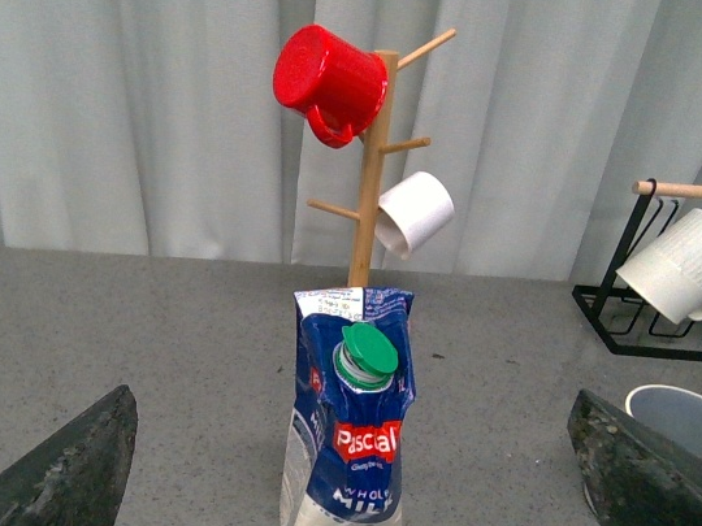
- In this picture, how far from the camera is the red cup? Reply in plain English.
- That's 40.4 cm.
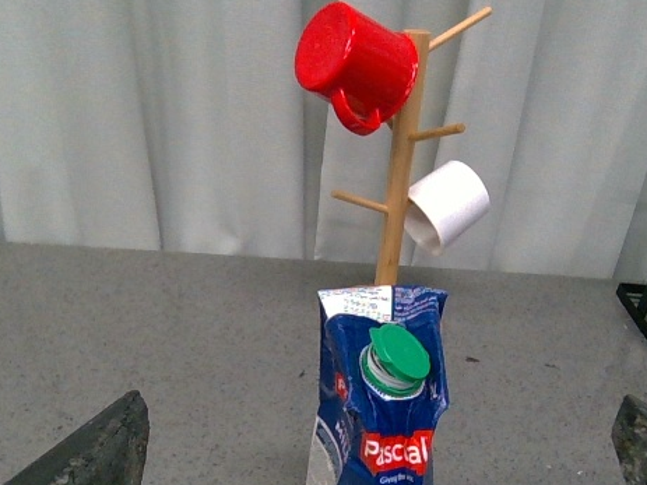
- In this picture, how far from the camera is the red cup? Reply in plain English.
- That's 40.4 cm.
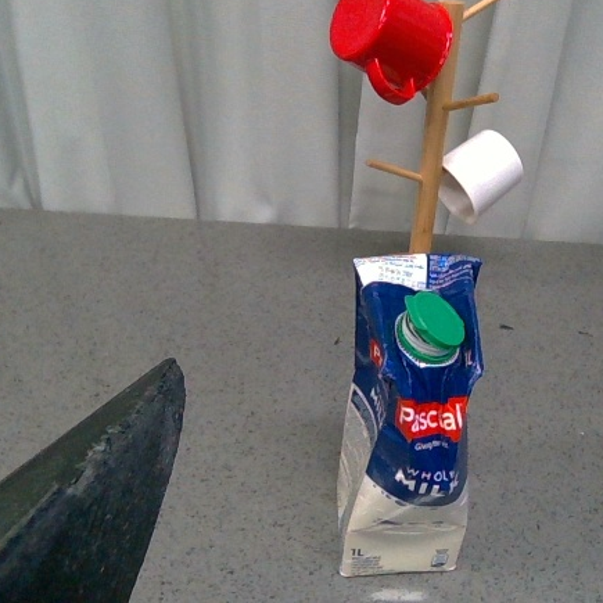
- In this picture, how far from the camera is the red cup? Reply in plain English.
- That's 40.3 cm.
